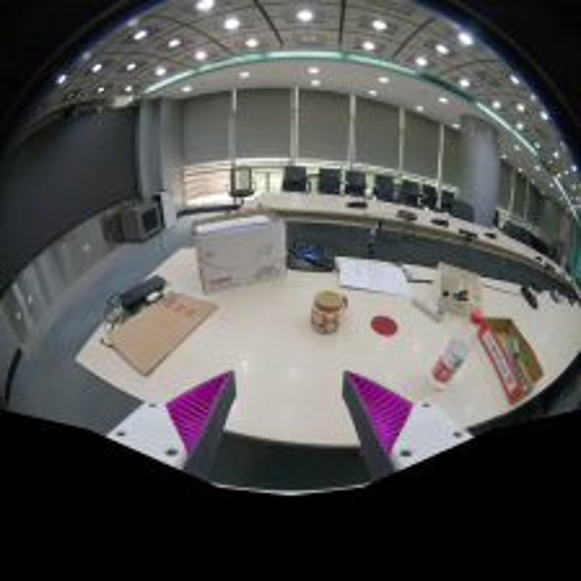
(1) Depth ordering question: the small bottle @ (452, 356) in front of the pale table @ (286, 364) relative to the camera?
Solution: yes
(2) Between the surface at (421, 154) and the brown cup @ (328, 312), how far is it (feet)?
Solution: 19.6 ft
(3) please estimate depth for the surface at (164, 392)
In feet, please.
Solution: 1.4 ft
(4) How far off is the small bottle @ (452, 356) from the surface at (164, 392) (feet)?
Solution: 2.2 ft
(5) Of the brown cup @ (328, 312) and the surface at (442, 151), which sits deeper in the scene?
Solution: the surface at (442, 151)
